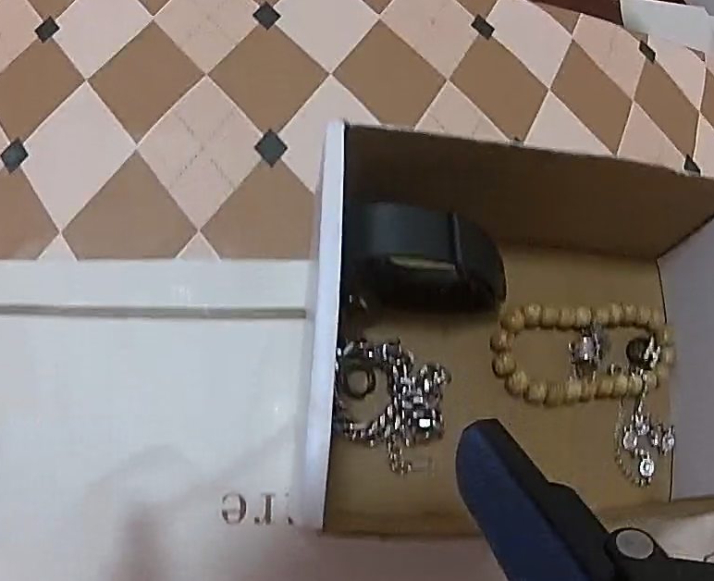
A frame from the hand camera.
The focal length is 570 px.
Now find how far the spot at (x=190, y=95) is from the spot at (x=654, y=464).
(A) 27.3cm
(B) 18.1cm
(A)

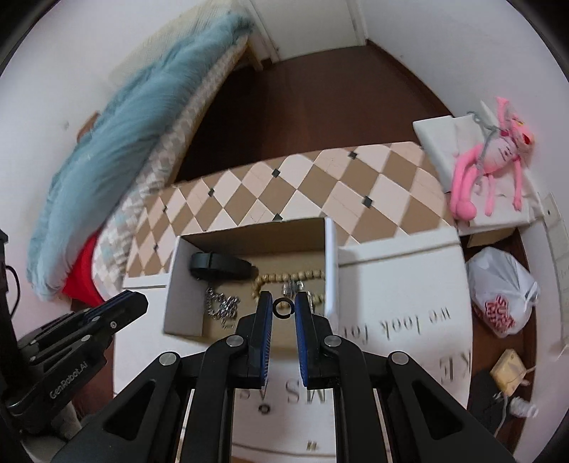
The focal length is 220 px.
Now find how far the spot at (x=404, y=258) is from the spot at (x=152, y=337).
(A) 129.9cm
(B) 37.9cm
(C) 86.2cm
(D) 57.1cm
(B)

